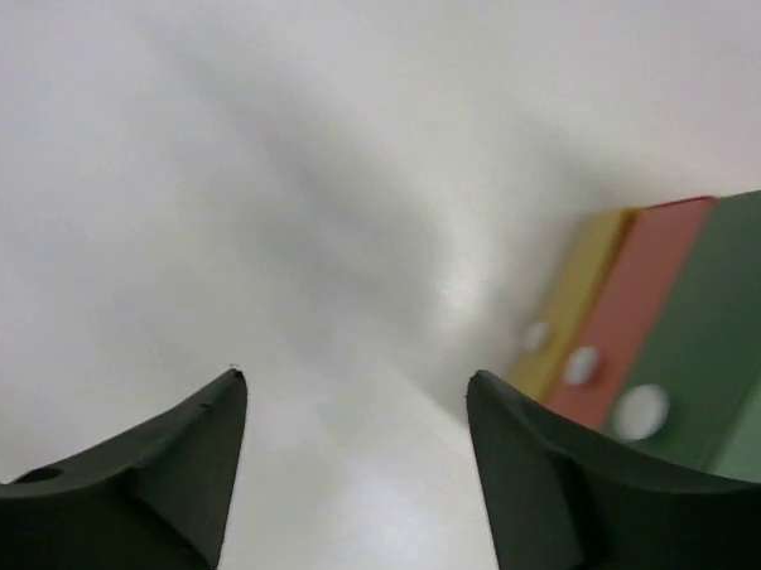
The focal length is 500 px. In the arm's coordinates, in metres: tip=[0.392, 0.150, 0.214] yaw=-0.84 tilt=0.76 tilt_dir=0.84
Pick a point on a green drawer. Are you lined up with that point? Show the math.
Green drawer: at (701, 352)
Going straight down, the gripper lands at: (390, 306)
Error right in the picture ≈ 0.123 m
Error up in the picture ≈ 0.001 m
Picture right, in the arm's axes = (cos(yaw), sin(yaw)) = (cos(-0.84), sin(-0.84)) = (0.667, -0.745)
Picture up, in the arm's axes = (-sin(yaw), cos(yaw)) = (0.745, 0.667)
Move = error right * picture right + error up * picture up = 0.123 * (0.667, -0.745) + 0.001 * (0.745, 0.667) = (0.083, -0.091) m
Target = tip + move = (0.392, 0.150) + (0.083, -0.091) = (0.475, 0.059) m
Length of the move = sqrt(0.083^2 + (-0.091)^2) = 0.123 m
Lined up (within 0.02 m)? 0.123 >= 0.02, so no
